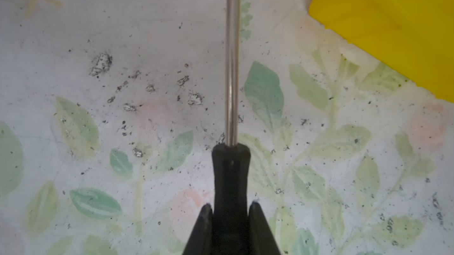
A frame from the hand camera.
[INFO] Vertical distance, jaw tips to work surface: 7.9 cm.
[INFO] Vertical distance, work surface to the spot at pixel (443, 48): 7.1 cm.
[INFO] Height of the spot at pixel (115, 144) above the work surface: 0.0 cm.
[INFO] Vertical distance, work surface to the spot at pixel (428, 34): 7.2 cm.
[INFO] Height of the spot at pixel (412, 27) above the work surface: 7.1 cm.
